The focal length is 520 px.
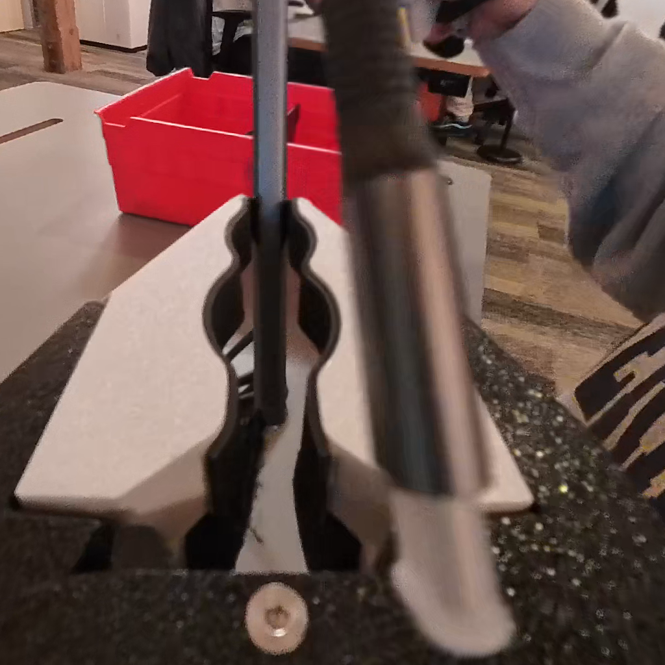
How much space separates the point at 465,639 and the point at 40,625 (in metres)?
0.04

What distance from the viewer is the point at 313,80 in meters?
1.71

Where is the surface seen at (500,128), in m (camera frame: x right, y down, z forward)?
(1.018, -1.299, 3.240)

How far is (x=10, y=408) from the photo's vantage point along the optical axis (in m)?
0.07

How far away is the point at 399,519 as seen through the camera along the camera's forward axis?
69 mm

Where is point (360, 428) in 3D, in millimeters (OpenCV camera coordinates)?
(3, 12, 76)

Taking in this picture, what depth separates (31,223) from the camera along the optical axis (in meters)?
0.45

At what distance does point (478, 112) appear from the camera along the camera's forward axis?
10.658 feet

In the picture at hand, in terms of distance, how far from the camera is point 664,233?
1.364ft

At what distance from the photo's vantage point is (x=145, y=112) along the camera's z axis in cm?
50.4

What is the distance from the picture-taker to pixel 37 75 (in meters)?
3.13

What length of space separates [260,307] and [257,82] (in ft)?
0.20

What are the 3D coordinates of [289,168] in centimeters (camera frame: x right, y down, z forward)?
(-3.8, -14.1, 42.4)

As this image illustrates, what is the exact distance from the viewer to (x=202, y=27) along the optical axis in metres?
1.88
